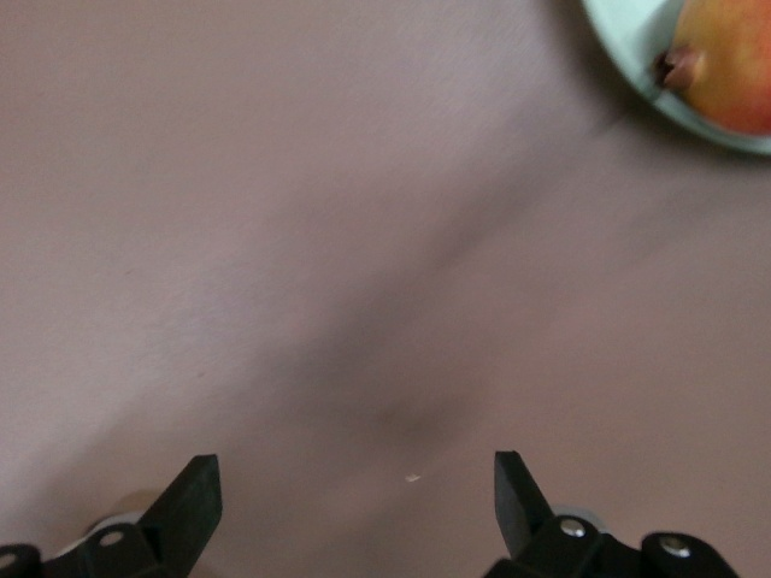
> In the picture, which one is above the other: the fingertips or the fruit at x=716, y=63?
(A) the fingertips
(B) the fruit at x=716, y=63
(B) the fruit at x=716, y=63
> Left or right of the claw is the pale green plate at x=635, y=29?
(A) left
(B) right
(B) right
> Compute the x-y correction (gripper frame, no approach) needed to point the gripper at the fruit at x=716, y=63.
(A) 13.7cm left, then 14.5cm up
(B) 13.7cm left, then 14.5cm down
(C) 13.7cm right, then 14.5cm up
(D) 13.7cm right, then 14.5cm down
(C) 13.7cm right, then 14.5cm up
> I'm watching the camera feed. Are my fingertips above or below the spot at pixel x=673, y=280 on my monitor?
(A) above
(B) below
(B) below
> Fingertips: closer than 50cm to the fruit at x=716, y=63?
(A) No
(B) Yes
(B) Yes
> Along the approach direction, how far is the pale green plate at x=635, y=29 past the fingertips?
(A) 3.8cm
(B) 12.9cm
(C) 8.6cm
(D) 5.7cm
(D) 5.7cm
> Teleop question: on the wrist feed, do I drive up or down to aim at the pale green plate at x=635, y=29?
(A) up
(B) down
(A) up
